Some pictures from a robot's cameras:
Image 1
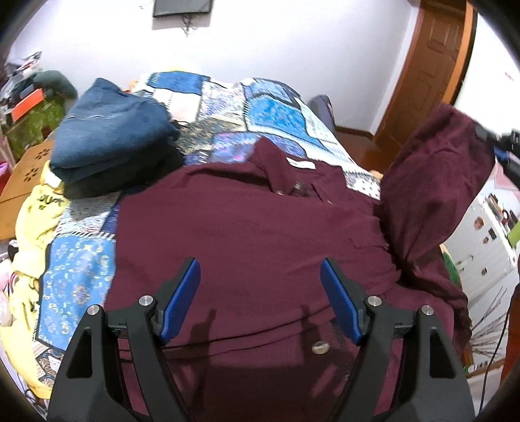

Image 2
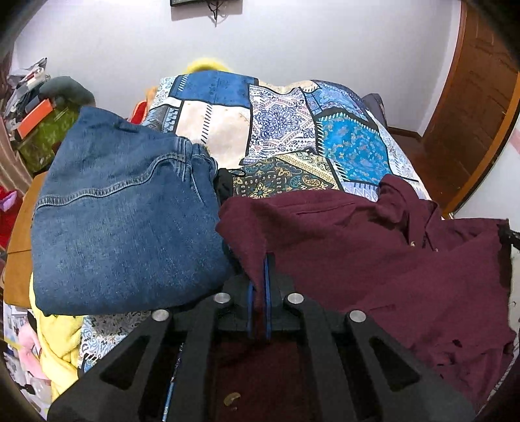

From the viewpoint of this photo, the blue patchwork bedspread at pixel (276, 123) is 46.3 centimeters away.
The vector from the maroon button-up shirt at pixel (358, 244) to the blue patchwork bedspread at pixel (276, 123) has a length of 38.4 centimeters.
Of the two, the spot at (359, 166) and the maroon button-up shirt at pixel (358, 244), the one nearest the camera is the maroon button-up shirt at pixel (358, 244).
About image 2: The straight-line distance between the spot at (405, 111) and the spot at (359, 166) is 170.7 centimeters.
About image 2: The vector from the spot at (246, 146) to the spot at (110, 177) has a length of 30.8 centimeters.
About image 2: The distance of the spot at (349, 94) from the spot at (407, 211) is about 53.8 centimeters.
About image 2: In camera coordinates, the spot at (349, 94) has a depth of 55.7 centimeters.
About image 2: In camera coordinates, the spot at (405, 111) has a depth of 134.7 centimeters.
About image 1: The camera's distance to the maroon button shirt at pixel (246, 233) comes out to 23.3 centimeters.
